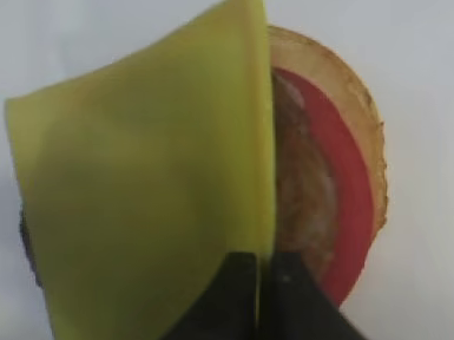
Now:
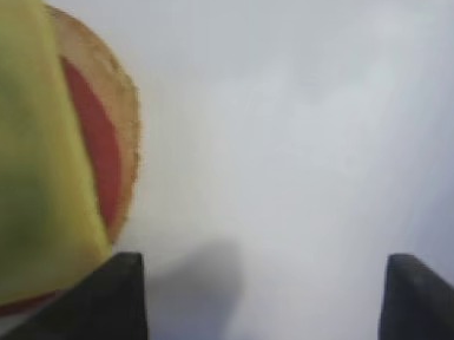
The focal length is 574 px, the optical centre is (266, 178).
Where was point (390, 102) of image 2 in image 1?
out of view
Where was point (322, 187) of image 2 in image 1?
out of view
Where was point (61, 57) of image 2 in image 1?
[319, 90]
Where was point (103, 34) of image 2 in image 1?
[349, 65]
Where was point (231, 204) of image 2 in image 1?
out of view
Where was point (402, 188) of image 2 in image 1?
out of view
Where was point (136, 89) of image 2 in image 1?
[382, 124]
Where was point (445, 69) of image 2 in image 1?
out of view
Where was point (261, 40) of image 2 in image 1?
out of view
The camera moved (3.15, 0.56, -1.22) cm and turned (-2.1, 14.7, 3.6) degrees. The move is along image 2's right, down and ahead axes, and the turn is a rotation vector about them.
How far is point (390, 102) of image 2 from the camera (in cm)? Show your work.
In image 1: out of view, so can't triangulate
Depth by eye ≈ 20.1 cm
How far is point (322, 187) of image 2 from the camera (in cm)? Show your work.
In image 1: out of view, so can't triangulate
Depth by eye ≈ 20.2 cm
